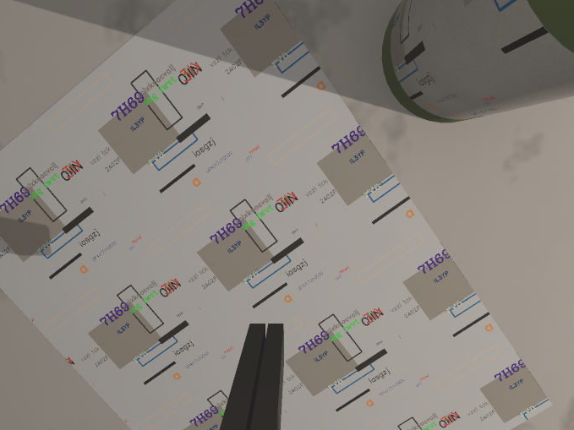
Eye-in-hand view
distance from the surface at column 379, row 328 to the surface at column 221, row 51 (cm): 16.8
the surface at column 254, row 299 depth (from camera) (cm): 18.8
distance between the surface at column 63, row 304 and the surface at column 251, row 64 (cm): 16.6
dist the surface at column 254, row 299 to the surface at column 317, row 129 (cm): 9.8
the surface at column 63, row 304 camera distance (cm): 19.0
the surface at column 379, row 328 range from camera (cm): 18.9
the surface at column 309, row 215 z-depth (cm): 18.0
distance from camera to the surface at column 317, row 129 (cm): 17.2
